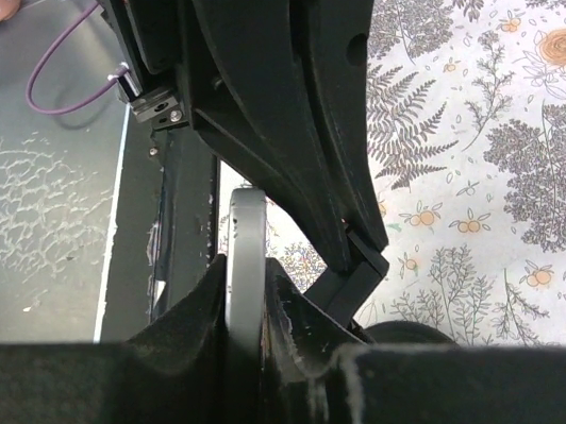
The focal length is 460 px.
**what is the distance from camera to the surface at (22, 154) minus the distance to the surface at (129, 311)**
The surface at (22, 154) is farther by 16.1 centimeters.

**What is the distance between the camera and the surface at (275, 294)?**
I'd say 10.7 centimeters.

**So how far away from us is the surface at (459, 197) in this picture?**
The surface at (459, 197) sits about 39.7 centimeters away.

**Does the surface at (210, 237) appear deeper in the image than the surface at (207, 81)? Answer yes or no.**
yes

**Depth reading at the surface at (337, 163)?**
14.5 centimeters, roughly.

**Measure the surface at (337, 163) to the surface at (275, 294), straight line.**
roughly 5.5 centimeters

